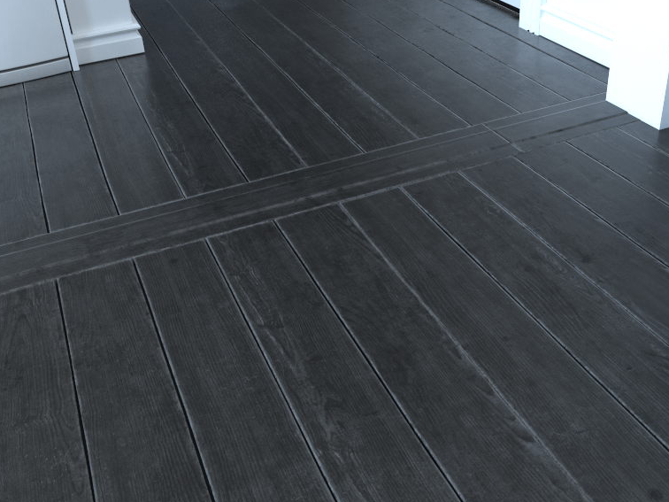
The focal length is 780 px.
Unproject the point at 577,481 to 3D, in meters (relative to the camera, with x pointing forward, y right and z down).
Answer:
(1.25, 0.37, 0.35)

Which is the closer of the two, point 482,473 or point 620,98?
point 482,473

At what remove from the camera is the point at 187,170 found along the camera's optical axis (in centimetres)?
215

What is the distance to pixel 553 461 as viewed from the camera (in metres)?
1.28

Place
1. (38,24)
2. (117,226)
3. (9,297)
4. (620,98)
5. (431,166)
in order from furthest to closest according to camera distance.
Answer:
(38,24)
(620,98)
(431,166)
(117,226)
(9,297)

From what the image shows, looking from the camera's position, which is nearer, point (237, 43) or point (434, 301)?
point (434, 301)

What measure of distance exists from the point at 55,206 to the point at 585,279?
1.32m

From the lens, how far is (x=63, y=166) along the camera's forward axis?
2209 mm

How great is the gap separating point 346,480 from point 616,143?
1309 mm

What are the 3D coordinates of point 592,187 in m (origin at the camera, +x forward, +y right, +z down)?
(1.95, 0.64, -0.16)

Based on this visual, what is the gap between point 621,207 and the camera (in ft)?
6.11

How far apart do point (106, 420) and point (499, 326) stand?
75 centimetres

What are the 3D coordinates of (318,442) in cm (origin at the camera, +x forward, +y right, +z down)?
(133, -3, 32)

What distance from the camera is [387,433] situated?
1342 mm

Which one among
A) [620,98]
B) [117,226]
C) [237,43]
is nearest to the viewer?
[117,226]

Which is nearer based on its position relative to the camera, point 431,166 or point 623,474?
point 623,474

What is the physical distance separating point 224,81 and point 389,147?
79cm

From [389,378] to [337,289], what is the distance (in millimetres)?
286

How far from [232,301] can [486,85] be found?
127 cm

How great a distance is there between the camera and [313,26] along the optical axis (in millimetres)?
3095

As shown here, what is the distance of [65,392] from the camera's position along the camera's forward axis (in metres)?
1.47

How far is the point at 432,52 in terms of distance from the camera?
9.08 ft

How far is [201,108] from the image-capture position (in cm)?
249
